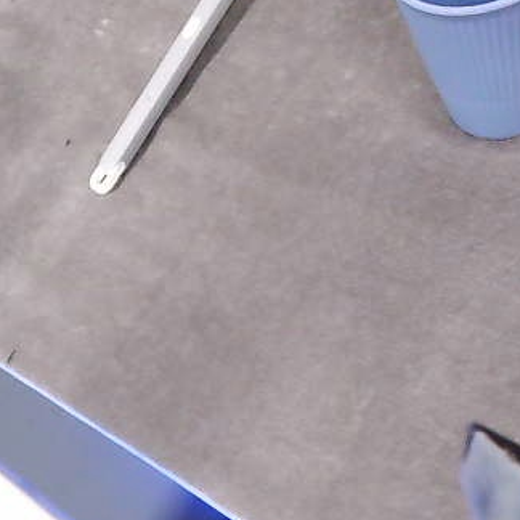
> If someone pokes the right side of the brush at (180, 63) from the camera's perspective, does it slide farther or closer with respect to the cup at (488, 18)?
Farther
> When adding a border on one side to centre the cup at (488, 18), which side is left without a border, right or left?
Left
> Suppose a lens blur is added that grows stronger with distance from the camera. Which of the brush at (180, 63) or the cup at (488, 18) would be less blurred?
The cup
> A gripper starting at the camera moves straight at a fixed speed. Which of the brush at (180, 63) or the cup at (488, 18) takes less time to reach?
The cup
